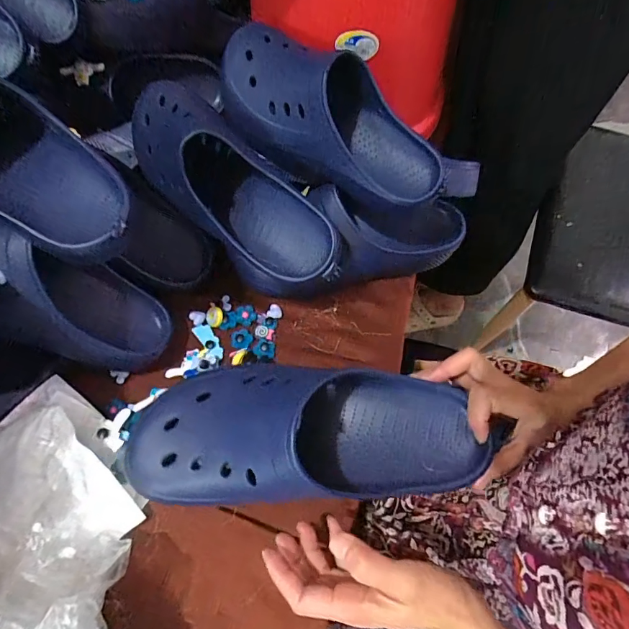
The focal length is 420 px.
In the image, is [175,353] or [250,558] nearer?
[250,558]

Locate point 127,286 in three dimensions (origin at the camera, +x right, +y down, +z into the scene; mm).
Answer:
(-209, -31, 463)

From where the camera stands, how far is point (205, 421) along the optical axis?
34.5cm

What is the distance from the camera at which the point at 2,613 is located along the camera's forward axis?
0.278m

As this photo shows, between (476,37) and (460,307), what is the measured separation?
2.475 feet

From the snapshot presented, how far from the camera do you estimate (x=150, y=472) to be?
1.121 ft

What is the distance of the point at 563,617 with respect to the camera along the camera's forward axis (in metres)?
0.241

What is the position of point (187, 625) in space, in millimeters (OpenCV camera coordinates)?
(-114, 280, 374)

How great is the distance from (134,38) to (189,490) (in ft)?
1.948

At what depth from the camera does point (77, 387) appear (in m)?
0.453

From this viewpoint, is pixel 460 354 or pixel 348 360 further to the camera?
pixel 348 360

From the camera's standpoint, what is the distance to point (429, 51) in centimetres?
58.6

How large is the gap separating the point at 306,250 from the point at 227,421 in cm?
19.7

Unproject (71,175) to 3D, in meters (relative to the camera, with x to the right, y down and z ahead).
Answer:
(-0.207, -0.119, 0.354)

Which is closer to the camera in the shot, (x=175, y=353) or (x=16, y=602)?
(x=16, y=602)

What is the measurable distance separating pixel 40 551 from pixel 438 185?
1.618 ft

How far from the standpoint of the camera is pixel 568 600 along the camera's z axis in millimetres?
240

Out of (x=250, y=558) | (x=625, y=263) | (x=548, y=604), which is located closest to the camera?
(x=548, y=604)

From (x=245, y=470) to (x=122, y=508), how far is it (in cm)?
16.9

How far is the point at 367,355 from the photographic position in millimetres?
482

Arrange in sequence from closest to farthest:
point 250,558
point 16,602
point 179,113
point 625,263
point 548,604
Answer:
point 548,604 → point 16,602 → point 250,558 → point 179,113 → point 625,263

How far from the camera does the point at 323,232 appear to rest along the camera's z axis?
435 millimetres

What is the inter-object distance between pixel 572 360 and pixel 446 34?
94.3cm
